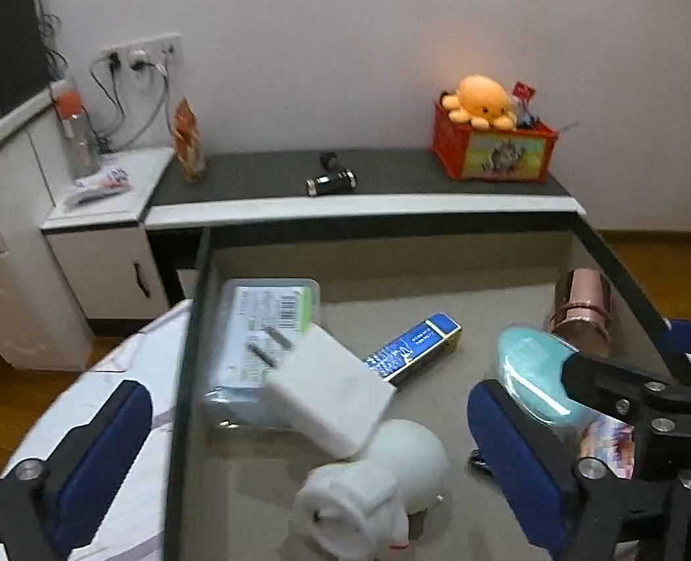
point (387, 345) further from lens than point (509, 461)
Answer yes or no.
Yes.

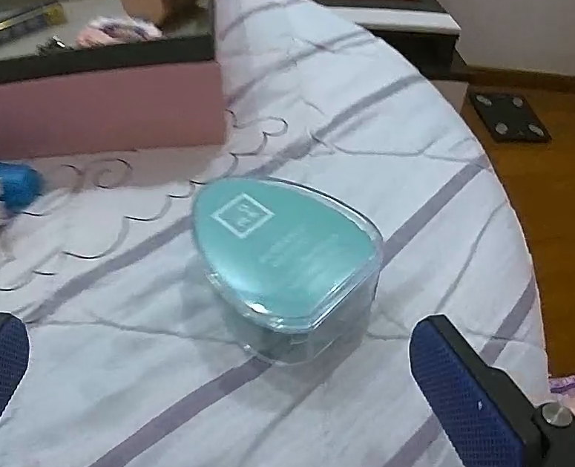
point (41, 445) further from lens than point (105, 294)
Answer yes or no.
No.

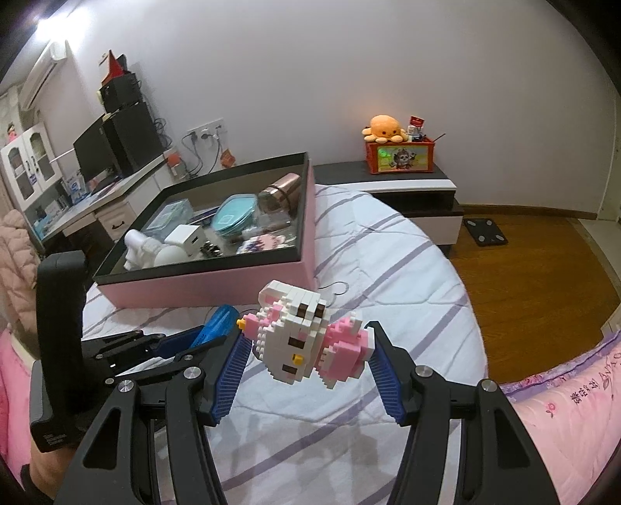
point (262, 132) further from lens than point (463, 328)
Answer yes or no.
Yes.

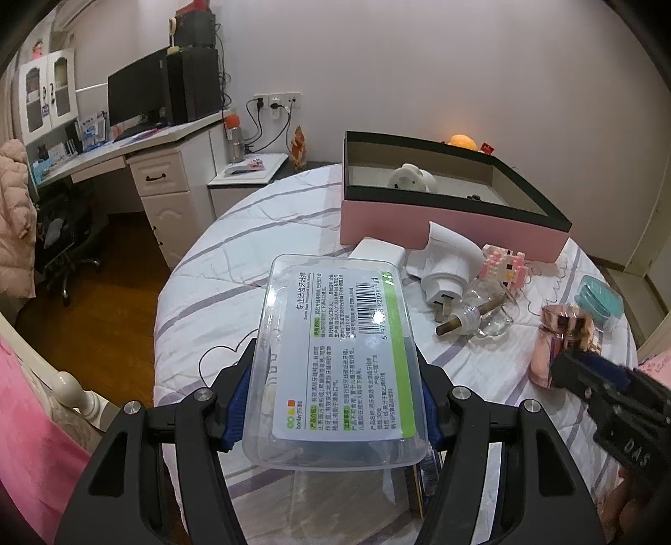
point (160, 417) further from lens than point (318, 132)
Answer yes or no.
No.

